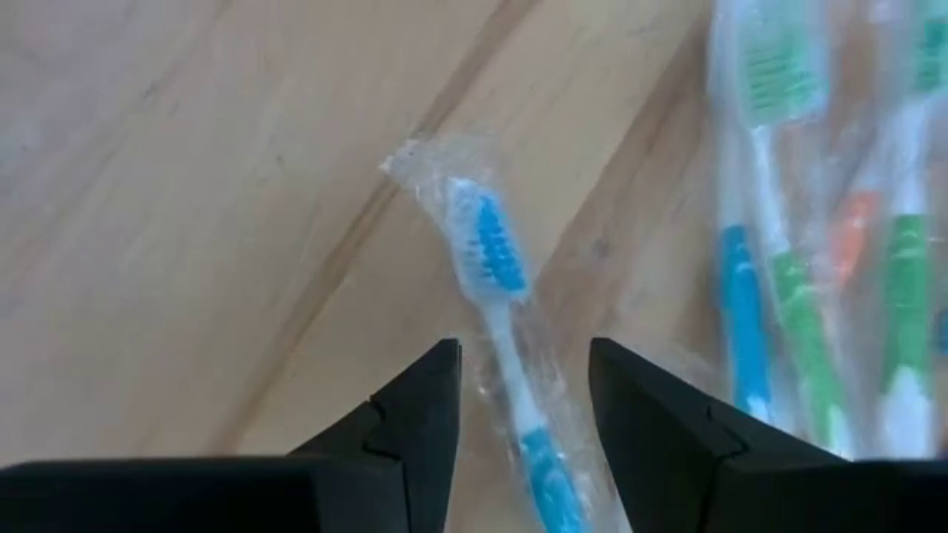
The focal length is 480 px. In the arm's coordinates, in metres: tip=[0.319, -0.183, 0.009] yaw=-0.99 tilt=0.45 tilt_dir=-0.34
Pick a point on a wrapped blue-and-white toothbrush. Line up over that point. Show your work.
Wrapped blue-and-white toothbrush: at (501, 320)
Where the gripper would land: (500, 343)
Error right in the picture: about 0.000 m
Error up in the picture: about 0.006 m
Picture right, in the arm's axes = (cos(yaw), sin(yaw)) = (cos(-0.99), sin(-0.99)) = (0.549, -0.836)
Picture up, in the arm's axes = (-sin(yaw), cos(yaw)) = (0.836, 0.549)
Move = error right * picture right + error up * picture up = 0.000 * (0.549, -0.836) + 0.006 * (0.836, 0.549) = (0.005, 0.003) m
Target = tip + move = (0.319, -0.183) + (0.005, 0.003) = (0.324, -0.180) m
Length of the move = sqrt(0.005^2 + 0.003^2) = 0.006 m
Lined up before the move (within 0.02 m)? 0.006 < 0.02, so yes
